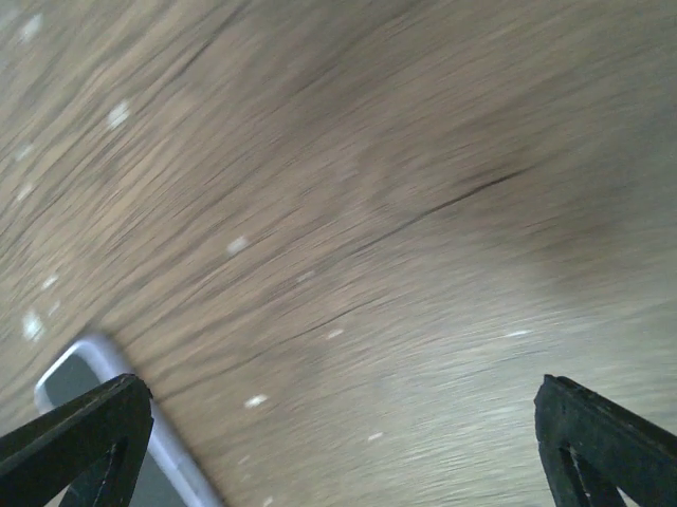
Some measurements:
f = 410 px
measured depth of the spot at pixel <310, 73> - 152 millimetres
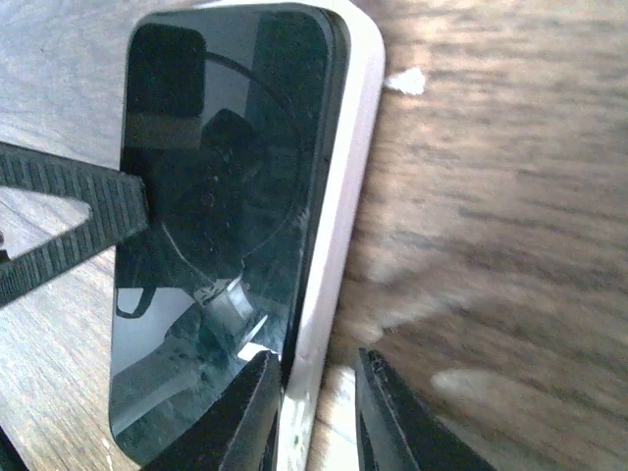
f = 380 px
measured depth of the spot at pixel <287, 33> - 86 millimetres
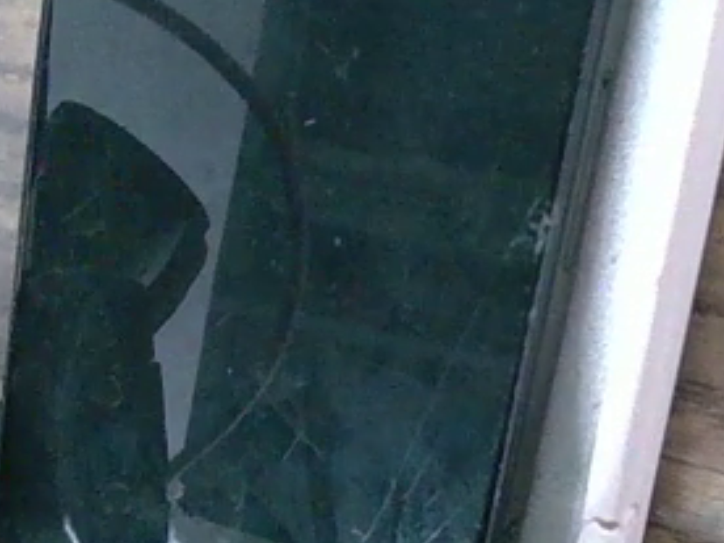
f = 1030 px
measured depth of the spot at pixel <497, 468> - 97 millimetres
